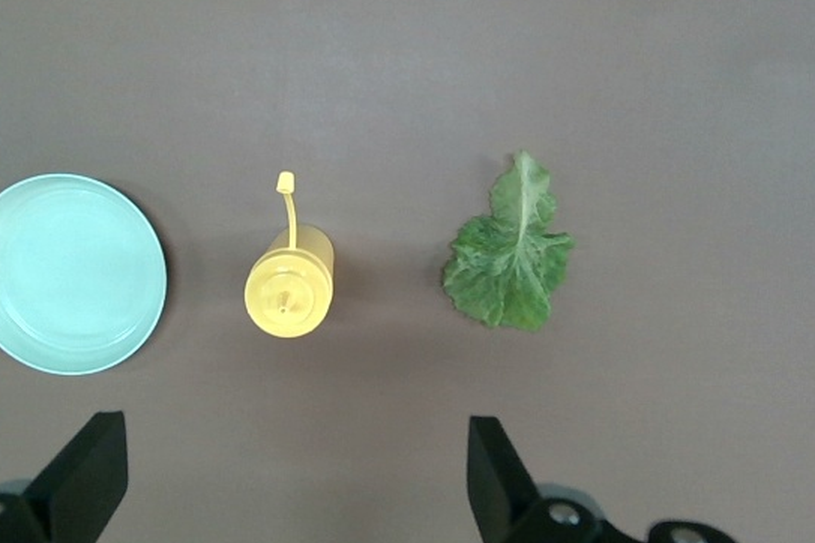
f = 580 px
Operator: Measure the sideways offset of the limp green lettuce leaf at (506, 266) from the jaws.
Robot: Right: 17.2 centimetres.
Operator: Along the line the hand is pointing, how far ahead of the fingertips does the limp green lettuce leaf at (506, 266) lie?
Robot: 38.9 centimetres.
